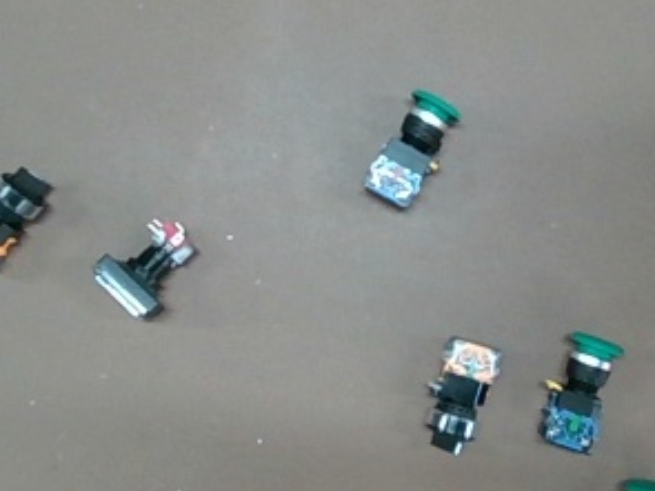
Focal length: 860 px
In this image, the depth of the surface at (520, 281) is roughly 23.8 in.
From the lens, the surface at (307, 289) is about 24.1 in away.
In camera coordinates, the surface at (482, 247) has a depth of 23.9 in.
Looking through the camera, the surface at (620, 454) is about 23.5 in away.
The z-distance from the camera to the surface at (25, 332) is 24.3 in.
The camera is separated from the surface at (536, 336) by 23.7 in.
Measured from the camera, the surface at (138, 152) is 24.4 in away.
